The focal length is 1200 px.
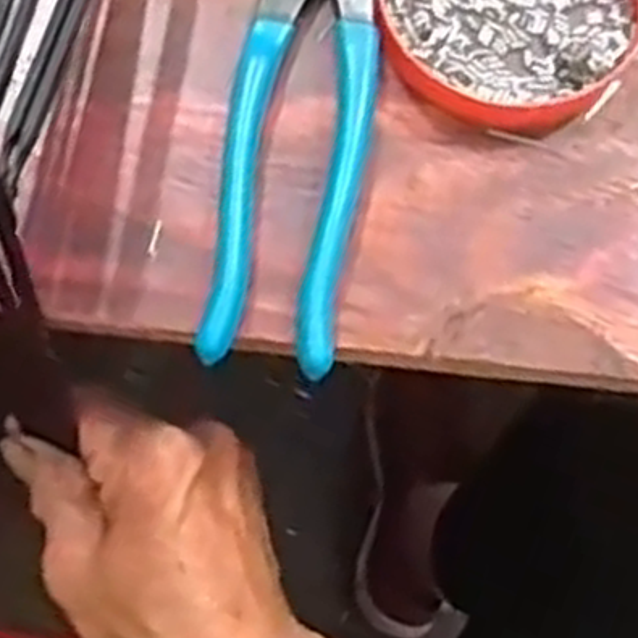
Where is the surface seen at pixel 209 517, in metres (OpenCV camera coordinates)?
(-0.034, 0.061, 0.370)

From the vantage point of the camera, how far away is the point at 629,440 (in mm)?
820

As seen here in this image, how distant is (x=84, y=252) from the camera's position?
34.0 centimetres

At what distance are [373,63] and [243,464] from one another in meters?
0.138

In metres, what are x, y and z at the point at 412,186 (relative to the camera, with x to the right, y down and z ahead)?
(0.027, -0.039, 0.345)

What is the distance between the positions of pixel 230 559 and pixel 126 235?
10.6cm

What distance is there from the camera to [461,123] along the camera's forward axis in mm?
350

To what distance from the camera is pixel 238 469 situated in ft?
1.279

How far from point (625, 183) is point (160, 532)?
0.563ft

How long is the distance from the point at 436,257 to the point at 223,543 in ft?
0.365

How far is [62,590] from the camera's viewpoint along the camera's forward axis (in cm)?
38.4

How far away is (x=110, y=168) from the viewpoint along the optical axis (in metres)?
0.345

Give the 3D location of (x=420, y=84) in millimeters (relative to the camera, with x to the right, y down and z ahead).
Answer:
(30, -69, 349)

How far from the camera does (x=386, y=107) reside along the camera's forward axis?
0.349m

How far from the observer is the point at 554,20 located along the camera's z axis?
35.5 centimetres

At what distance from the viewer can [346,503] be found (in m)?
1.096

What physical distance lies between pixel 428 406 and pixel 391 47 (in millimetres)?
743

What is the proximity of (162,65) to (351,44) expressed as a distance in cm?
5.7
